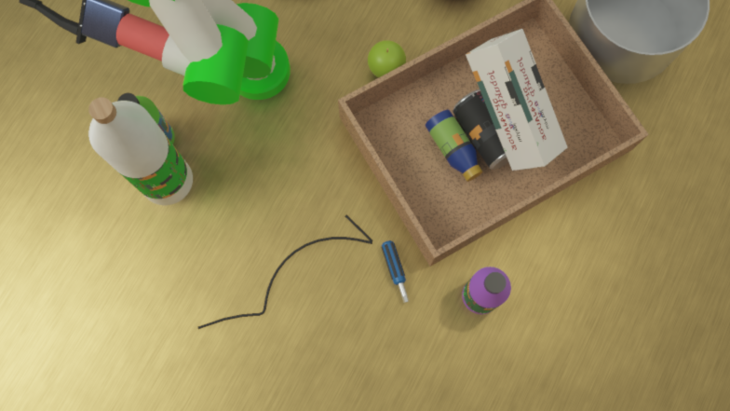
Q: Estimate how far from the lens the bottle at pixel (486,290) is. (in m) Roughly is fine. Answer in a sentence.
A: The image puts the bottle at pixel (486,290) at a depth of 1.04m.
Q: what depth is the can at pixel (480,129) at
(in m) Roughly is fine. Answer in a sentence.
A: The camera is separated from the can at pixel (480,129) by 1.17m.
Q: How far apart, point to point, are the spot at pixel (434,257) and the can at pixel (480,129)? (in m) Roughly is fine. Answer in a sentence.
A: The distance from the spot at pixel (434,257) to the can at pixel (480,129) is 0.23m.
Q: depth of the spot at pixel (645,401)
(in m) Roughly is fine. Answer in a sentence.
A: The spot at pixel (645,401) has a depth from the camera of 1.12m.
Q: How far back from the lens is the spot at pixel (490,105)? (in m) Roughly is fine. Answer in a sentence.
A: From where the picture was taken, the spot at pixel (490,105) is about 1.11m away.
